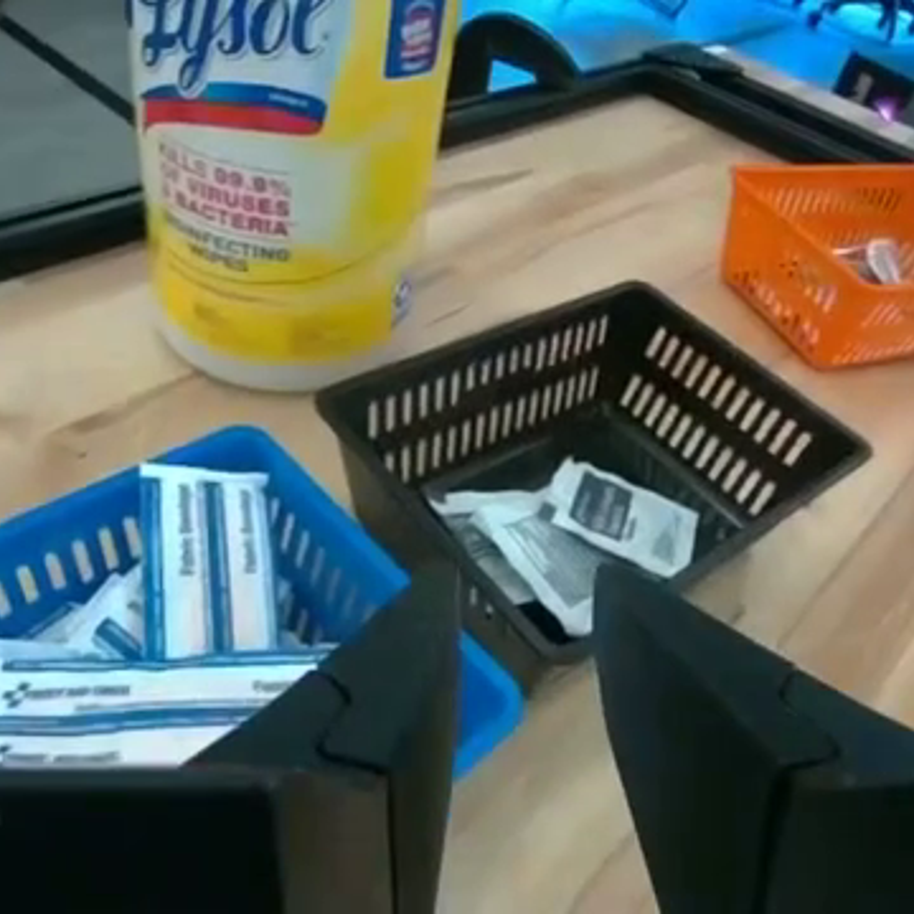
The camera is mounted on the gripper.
Q: Is the orange tray at (889, 331) leftwards compared to the claw? (Y/N)
A: N
Q: How far across, left or right, is the black tray at (600, 382) from the jaws?
A: Estimate: 5 centimetres right.
Q: Determine the axial distance between the fingertips and the orange tray at (889, 331).
A: The orange tray at (889, 331): 31 centimetres.
